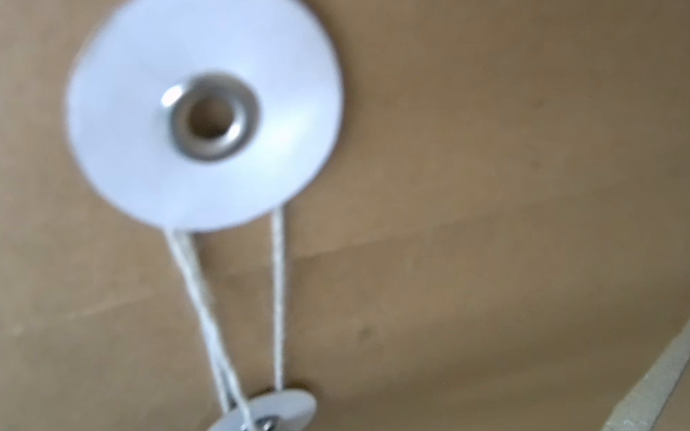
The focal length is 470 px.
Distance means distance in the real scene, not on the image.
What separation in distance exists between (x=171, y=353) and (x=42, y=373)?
0.019 meters

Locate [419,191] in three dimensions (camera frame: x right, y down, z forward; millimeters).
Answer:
(10, -3, 70)

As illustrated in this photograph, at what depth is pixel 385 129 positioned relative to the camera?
6.2 cm

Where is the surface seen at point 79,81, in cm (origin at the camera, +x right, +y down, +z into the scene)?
(-2.6, -1.2, 4.3)

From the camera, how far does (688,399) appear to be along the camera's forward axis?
0.999 ft

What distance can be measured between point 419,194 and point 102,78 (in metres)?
0.045

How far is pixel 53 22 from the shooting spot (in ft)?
0.130

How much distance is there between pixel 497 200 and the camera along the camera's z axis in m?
0.076

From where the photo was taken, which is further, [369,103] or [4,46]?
[369,103]

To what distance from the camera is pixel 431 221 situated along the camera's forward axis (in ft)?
0.245

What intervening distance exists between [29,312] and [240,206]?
0.031 meters

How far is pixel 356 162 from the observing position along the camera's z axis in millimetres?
64

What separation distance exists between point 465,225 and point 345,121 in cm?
2.8

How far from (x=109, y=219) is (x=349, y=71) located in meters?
0.033

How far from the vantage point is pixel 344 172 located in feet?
0.211

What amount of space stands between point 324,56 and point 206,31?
1.3 cm

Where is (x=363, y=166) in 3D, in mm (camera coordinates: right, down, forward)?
(2, -6, 65)

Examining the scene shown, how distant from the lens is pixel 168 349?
0.229ft

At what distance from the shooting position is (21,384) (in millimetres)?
64
